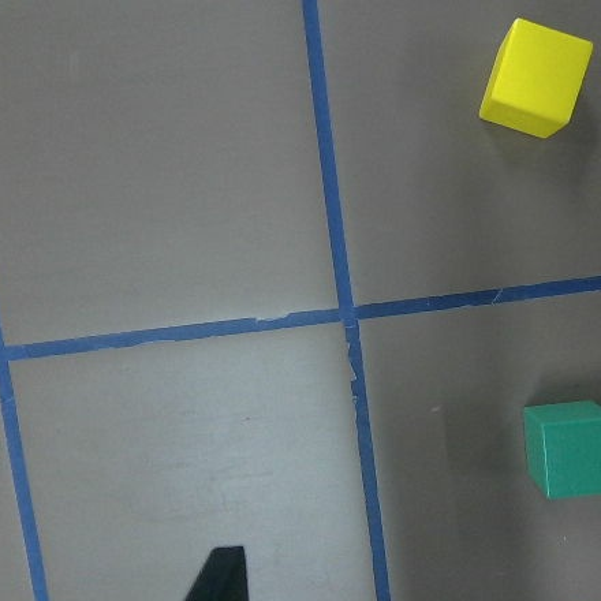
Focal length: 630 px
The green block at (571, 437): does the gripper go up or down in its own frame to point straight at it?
down
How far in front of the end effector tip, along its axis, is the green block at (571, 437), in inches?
~9.2 in
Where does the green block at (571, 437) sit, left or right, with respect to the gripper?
right
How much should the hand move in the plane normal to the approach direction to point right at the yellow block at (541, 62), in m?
right 0.077 m / up 0.190 m
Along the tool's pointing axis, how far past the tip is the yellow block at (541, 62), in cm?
~23.6 cm
